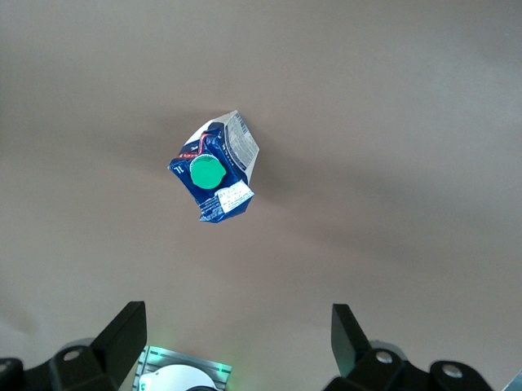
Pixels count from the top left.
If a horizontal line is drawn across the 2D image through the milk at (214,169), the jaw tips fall below it.
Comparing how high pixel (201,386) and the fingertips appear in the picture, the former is lower.
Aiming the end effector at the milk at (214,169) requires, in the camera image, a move up.
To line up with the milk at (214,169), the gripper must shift left.
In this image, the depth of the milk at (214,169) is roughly 0.304 m.
